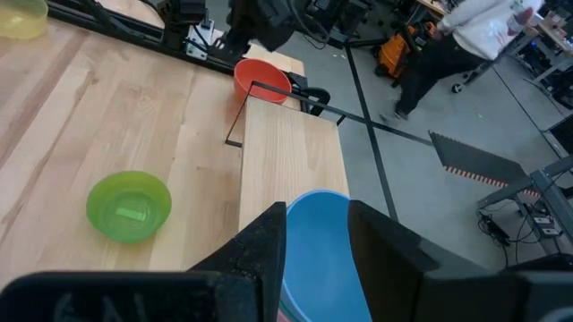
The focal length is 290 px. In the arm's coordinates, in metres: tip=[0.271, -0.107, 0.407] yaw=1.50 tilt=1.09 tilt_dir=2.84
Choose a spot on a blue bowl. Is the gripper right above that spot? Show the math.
Blue bowl: at (323, 295)
Going straight down, the gripper lands: below the image
Offset right in the image ≈ 0.138 m
Offset up in the image ≈ 0.041 m
Image right, in the arm's axes = (cos(yaw), sin(yaw)) = (cos(1.50), sin(1.50)) = (0.071, 0.997)
Image up, in the arm's axes = (-sin(yaw), cos(yaw)) = (-0.997, 0.071)
Move = offset right × image right + offset up × image up = 0.138 × (0.071, 0.997) + 0.041 × (-0.997, 0.071) = (-0.031, 0.140) m
New position = tip + move = (0.271, -0.107) + (-0.031, 0.140) = (0.240, 0.033) m
Length of the move = √((-0.031)² + 0.140²) = 0.143 m
Lined up (within 0.02 m)? 0.143 ≥ 0.02, so no
